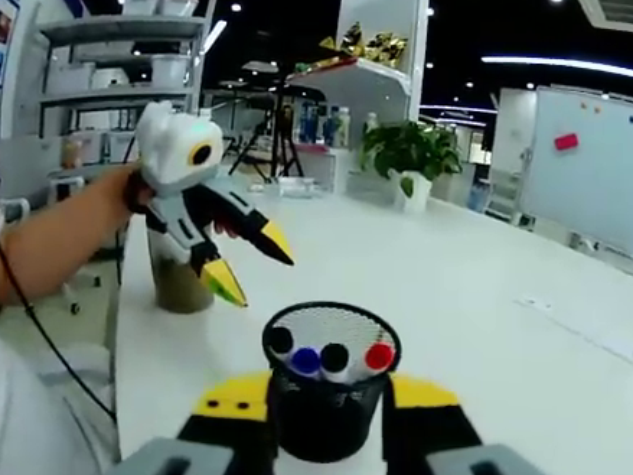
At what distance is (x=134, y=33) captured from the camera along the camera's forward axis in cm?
164.6

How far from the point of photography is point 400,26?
1.134m

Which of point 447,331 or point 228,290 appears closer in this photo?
point 228,290

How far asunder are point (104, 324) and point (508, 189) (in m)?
3.964

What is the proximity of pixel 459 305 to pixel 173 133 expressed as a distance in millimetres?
433

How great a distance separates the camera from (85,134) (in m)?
1.743

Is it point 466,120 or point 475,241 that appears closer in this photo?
point 475,241

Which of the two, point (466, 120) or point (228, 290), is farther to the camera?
point (466, 120)

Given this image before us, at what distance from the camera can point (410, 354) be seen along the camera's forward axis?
0.310m

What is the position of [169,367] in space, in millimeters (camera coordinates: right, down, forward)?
(-145, 127, 252)

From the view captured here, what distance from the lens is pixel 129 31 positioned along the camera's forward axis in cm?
155.2

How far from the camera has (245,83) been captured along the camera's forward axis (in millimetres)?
5151

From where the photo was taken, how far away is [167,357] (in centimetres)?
26.5

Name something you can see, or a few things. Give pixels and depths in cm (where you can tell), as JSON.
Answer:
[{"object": "holder", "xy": [326, 429], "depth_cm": 15.9}, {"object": "potted plant", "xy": [405, 150], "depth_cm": 91.1}, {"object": "marker caps", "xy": [333, 355], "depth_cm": 14.2}, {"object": "brown cup", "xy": [178, 283], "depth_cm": 32.9}, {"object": "whiteboard", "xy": [614, 186]}]

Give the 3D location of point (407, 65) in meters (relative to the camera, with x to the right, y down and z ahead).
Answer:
(0.395, -0.761, 1.145)

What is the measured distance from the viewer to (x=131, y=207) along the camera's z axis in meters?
0.299

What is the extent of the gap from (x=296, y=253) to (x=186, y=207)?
0.298 m

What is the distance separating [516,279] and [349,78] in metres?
1.095
